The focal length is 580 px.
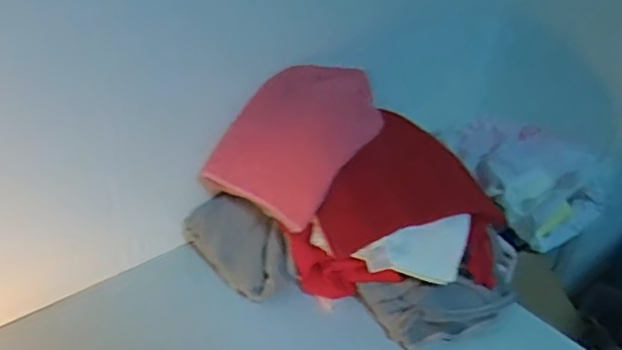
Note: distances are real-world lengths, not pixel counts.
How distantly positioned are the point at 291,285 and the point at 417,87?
51.2cm

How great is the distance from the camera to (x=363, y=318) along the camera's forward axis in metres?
0.729

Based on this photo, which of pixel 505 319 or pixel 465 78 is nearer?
pixel 505 319

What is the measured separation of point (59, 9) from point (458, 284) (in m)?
0.716

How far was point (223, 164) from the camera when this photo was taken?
2.448 ft

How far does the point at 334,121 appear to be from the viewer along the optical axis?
747 mm

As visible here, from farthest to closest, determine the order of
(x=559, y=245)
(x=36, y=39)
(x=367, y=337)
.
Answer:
(x=559, y=245) > (x=36, y=39) > (x=367, y=337)

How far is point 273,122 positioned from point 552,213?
57.3cm

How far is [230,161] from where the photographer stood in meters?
0.742

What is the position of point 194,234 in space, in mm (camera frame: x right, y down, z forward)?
(-160, 83, 796)

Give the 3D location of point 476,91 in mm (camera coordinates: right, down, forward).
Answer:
(282, -141, 985)

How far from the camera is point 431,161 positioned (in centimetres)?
74.9

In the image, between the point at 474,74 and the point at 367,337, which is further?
the point at 474,74

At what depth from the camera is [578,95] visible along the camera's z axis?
887mm

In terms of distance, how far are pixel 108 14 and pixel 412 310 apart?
686mm

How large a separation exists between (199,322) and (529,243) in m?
0.562

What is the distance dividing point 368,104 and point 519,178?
0.391m

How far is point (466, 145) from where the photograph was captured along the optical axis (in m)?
1.044

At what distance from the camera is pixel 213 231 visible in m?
0.770

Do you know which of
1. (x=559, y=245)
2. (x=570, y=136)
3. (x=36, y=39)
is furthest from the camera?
(x=559, y=245)

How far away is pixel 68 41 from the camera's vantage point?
0.902 metres

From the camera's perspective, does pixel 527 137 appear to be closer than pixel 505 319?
No

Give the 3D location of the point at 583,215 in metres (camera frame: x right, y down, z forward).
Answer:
(0.477, 0.071, 1.012)
